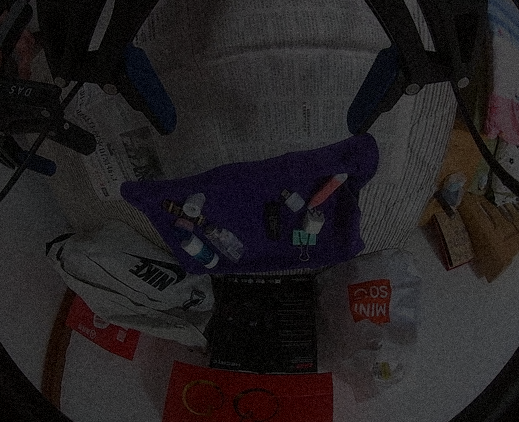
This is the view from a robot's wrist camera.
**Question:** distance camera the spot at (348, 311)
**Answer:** 30.5 cm

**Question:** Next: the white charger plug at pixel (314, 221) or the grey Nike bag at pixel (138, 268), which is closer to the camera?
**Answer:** the white charger plug

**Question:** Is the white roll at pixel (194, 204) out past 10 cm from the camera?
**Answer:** yes

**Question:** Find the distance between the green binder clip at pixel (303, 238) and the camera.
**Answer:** 35.1 cm

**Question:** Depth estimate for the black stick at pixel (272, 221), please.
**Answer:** 33.0 cm

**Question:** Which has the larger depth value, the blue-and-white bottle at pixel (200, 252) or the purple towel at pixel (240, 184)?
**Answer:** the blue-and-white bottle

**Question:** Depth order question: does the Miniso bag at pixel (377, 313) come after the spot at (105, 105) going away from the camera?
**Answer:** yes

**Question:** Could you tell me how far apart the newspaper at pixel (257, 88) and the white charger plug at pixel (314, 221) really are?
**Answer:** 20.1 cm

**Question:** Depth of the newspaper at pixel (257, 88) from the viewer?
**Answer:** 20.8 cm

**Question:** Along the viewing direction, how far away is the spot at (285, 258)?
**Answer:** 39.2 cm

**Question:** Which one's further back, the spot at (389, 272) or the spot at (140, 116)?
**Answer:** the spot at (389, 272)

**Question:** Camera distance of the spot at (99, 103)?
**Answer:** 19.8 cm

